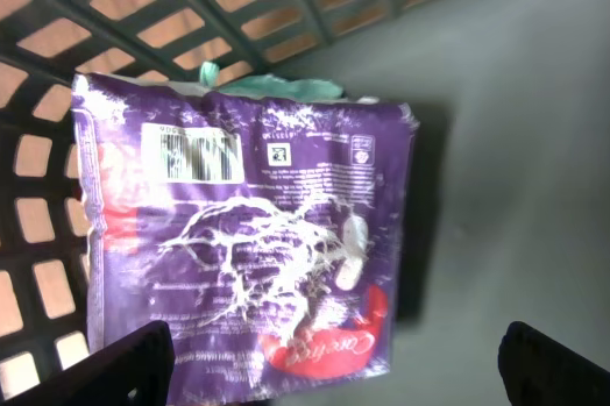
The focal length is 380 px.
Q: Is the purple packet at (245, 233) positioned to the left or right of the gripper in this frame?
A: left
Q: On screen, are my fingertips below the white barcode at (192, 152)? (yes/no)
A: Yes
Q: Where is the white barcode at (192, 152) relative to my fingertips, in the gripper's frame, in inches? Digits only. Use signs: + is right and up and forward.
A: -1.9, 1.3, 2.1
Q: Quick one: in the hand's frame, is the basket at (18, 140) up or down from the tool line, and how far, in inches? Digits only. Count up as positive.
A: 1.1
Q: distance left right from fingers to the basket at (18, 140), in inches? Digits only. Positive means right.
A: -5.4
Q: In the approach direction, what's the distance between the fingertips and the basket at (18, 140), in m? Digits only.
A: 0.089
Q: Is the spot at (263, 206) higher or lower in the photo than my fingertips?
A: Higher
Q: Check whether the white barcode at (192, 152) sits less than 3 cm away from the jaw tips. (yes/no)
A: No
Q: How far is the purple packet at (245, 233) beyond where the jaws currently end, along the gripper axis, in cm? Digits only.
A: 4.8
